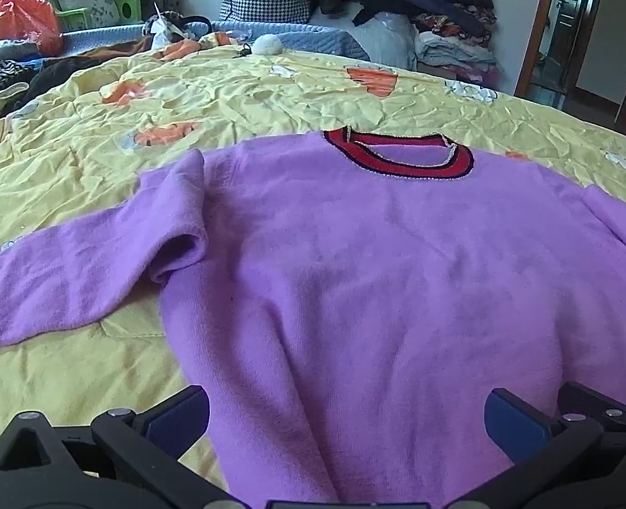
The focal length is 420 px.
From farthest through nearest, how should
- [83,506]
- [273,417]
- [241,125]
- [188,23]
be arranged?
[188,23] > [241,125] > [273,417] > [83,506]

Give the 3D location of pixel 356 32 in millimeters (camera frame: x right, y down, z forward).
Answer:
(184, -1054, 1766)

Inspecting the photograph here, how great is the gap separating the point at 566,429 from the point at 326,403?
15.2cm

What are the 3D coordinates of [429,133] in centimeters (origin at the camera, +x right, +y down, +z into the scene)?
(14.8, -15.9, 51.2)

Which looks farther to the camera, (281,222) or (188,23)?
(188,23)

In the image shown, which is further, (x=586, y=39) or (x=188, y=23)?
(x=586, y=39)

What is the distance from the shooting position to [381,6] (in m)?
1.730

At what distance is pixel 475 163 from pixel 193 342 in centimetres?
36.5

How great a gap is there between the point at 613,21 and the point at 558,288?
4021mm

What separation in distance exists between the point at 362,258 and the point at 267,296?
0.080 meters

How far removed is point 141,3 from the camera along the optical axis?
6.922ft

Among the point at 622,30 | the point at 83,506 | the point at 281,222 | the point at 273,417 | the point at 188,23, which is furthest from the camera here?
the point at 622,30

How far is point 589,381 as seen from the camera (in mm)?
218

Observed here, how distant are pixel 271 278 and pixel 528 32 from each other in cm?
243.4

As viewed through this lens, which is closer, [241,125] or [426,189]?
[426,189]

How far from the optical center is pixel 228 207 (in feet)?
1.122

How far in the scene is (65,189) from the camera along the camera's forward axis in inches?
14.40

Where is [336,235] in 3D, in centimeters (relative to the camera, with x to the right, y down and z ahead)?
(1.8, -1.5, 32.7)

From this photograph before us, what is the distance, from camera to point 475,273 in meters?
0.301

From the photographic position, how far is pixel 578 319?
0.265 metres

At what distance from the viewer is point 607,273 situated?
0.310 metres

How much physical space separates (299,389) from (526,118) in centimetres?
61.2

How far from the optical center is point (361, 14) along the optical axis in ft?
5.734
